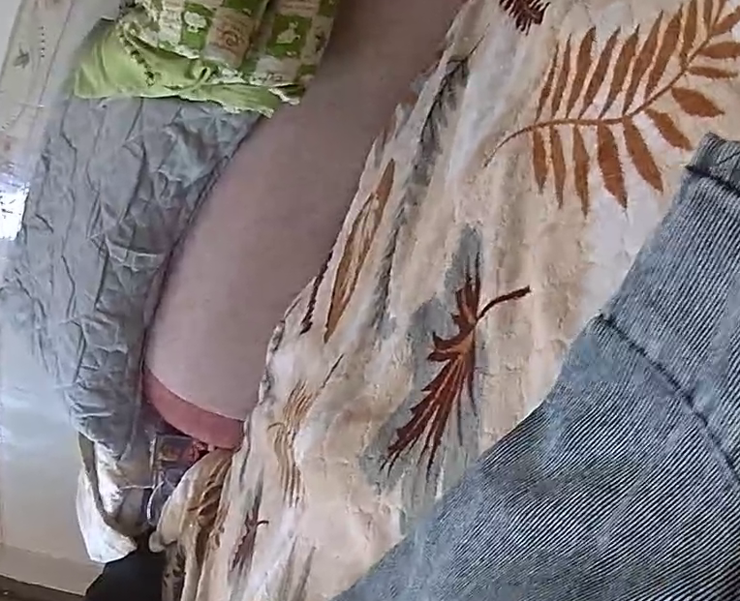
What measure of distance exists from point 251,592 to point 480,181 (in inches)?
16.40

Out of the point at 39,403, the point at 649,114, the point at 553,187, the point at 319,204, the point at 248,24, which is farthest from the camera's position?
the point at 39,403

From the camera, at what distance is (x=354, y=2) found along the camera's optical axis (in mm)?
583

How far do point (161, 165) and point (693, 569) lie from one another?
67.4 centimetres

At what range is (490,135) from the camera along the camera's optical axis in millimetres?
343

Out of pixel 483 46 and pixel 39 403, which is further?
pixel 39 403

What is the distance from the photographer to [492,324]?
267mm

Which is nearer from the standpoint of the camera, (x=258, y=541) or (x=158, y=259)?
(x=258, y=541)

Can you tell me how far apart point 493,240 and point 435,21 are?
40.4 centimetres

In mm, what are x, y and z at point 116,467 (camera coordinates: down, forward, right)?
(249, 890, -422)

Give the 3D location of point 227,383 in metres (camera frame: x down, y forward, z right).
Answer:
(0.108, 0.806, -0.198)

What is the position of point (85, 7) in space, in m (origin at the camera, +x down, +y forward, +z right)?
(-0.497, 0.796, -0.454)

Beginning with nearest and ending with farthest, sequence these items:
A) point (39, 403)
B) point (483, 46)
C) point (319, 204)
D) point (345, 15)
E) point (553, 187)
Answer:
point (553, 187)
point (483, 46)
point (345, 15)
point (319, 204)
point (39, 403)

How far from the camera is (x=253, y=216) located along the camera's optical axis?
0.702m

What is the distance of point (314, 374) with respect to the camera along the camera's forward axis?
50.6 centimetres

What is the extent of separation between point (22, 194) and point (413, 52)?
28.95 inches

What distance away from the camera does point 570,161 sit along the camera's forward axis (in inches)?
10.34

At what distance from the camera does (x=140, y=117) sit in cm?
64.2

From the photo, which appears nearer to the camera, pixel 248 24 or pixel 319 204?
pixel 248 24

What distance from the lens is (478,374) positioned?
26.1 centimetres

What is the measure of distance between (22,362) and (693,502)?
1270 mm

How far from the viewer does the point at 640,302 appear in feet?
0.501

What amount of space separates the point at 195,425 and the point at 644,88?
783 mm
